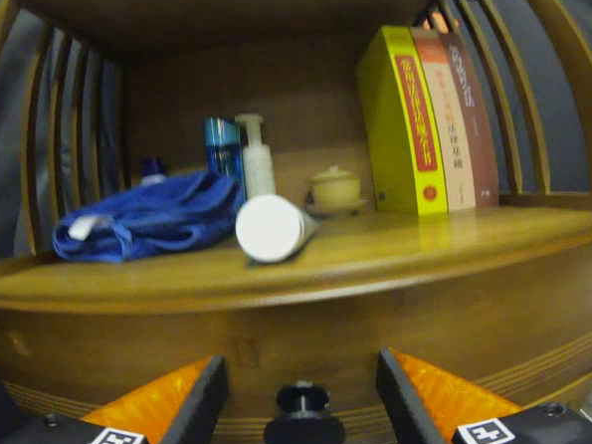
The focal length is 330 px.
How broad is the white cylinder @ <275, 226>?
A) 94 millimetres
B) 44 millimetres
B)

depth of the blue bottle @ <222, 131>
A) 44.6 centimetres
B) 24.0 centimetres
A)

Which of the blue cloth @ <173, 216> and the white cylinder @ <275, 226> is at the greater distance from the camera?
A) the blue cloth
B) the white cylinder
A)

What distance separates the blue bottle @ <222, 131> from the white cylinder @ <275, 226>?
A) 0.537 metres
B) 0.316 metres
B)

